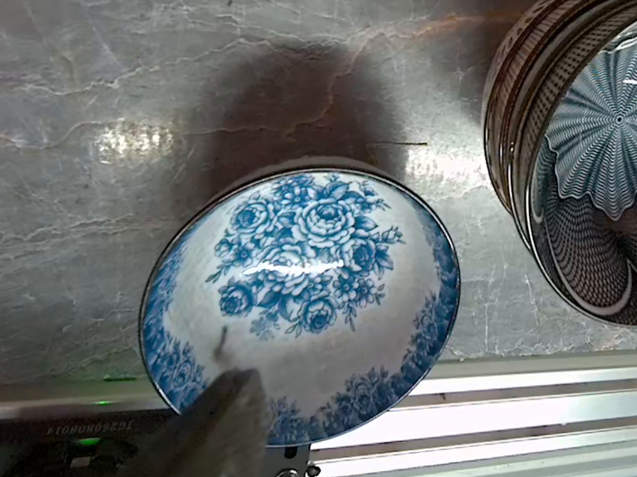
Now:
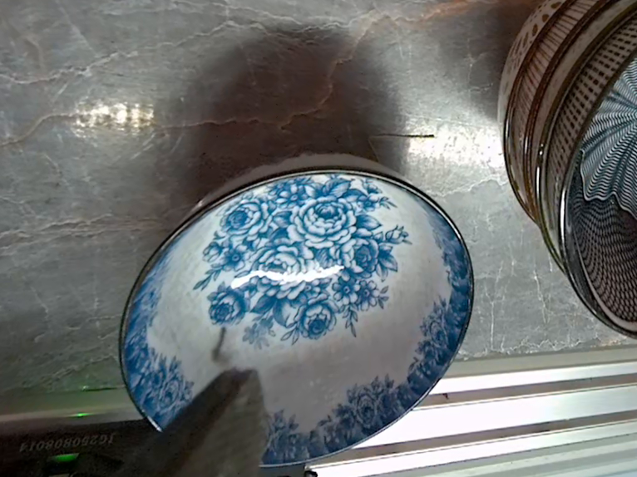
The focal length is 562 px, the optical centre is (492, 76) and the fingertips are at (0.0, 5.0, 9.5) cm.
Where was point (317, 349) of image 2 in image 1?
[318, 342]
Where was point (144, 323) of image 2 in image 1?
[160, 307]
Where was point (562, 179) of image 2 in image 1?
[529, 172]
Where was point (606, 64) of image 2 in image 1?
[565, 69]
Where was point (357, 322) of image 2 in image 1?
[355, 317]
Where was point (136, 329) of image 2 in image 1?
[154, 312]
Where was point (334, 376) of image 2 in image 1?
[334, 366]
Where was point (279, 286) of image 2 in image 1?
[284, 282]
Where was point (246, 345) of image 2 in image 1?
[252, 337]
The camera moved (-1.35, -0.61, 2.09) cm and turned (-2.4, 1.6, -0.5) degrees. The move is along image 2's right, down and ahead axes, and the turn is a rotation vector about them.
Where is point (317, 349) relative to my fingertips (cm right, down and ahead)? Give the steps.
Same point in image 1: (318, 342)
Lens distortion: small
Without the rotation = (318, 342) rotated by (2.4, -1.6, 0.5) degrees = (302, 314)
Parallax in y = 314 - 349 = -35 px
Pixels from centre = 314 - 76 = 238 px
Depth = (focal length * move down - pixels from centre * move ahead) / parallax = (562 * (-0.61) - 238 * 2.09) / (-35) = (-342.82 - 497.42) / (-35) = -840.24 / (-35) = 24.0 cm
Right of the camera: about -7.5 cm
Down from the camera: about 10.9 cm
From the fingertips = (right, down, depth) - fingertips = (-7.5, 10.9, 24.0) - (0.0, 5.0, 9.5) = (-7.5, 5.9, 14.5) cm
Is that point where the fingertips would close? no
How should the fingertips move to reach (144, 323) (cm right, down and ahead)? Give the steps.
Same point in image 1: (160, 307)
Lens distortion: small
Without the rotation = (160, 307) rotated by (2.4, -1.6, 0.5) degrees = (142, 281)
Parallax in y = 281 - 323 = -42 px
Pixels from centre = 281 - 76 = 205 px
Depth = (focal length * move down - pixels from centre * move ahead) / parallax = (562 * (-0.61) - 205 * 2.09) / (-42) = (-342.82 - 428.45) / (-42) = -771.27 / (-42) = 18.4 cm
Right of the camera: about -11.4 cm
Down from the camera: about 7.6 cm
From the fingertips = (right, down, depth) - fingertips = (-11.4, 7.6, 18.4) - (0.0, 5.0, 9.5) = (-11.4, 2.6, 8.9) cm
Is that point where the fingertips would close? no
